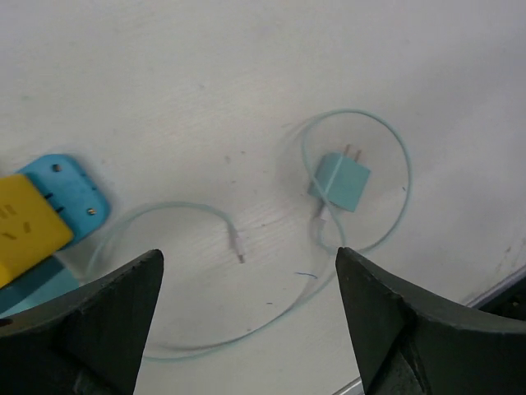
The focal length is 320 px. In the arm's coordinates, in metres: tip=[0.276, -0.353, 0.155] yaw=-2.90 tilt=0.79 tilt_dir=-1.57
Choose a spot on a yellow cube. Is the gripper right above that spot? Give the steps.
Yellow cube: pixel (34, 230)
Spot straight below the gripper: (219, 214)
Offset right in the image ≈ -0.127 m
Offset up in the image ≈ -0.002 m
Image right, in the arm's axes = (cos(yaw), sin(yaw)) = (cos(-2.90), sin(-2.90)) = (-0.971, -0.239)
Image up, in the arm's axes = (-sin(yaw), cos(yaw)) = (0.239, -0.971)
Move = offset right · image right + offset up · image up = -0.127 · (-0.971, -0.239) + (-0.002) · (0.239, -0.971) = (0.123, 0.032) m
Goal = tip + move = (0.276, -0.353) + (0.123, 0.032) = (0.399, -0.321) m
Length of the move = √(0.123² + 0.032²) = 0.127 m
Lined up (within 0.02 m)? 0.127 ≥ 0.02, so no
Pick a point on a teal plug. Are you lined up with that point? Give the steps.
Teal plug: pixel (342, 177)
Spot straight below the gripper: (219, 214)
Offset right in the image ≈ 0.106 m
Offset up in the image ≈ 0.034 m
Image right, in the arm's axes = (cos(yaw), sin(yaw)) = (cos(-2.90), sin(-2.90)) = (-0.971, -0.239)
Image up, in the arm's axes = (-sin(yaw), cos(yaw)) = (0.239, -0.971)
Move = offset right · image right + offset up · image up = 0.106 · (-0.971, -0.239) + 0.034 · (0.239, -0.971) = (-0.095, -0.058) m
Goal = tip + move = (0.276, -0.353) + (-0.095, -0.058) = (0.181, -0.411) m
Length of the move = √((-0.095)² + (-0.058)²) = 0.111 m
Lined up (within 0.02 m)? 0.111 ≥ 0.02, so no
